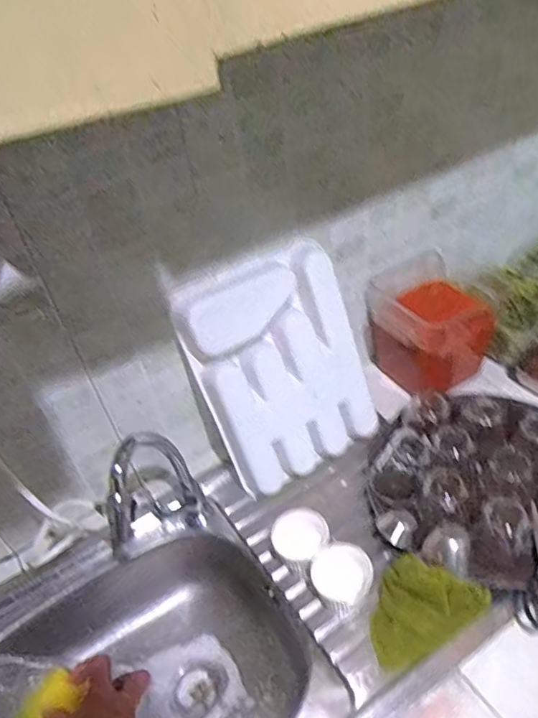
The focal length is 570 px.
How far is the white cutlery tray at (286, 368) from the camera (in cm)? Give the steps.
Edge pixels: (226, 268), (310, 474)
Actual size ≈ 32.3 cm
Size in the image = √((310 - 226)² + (474 - 268)²) = 222 px
Distance from the camera = focal length · actual size / size in the image = 570 · 32.3 / 222 = 82.9 cm
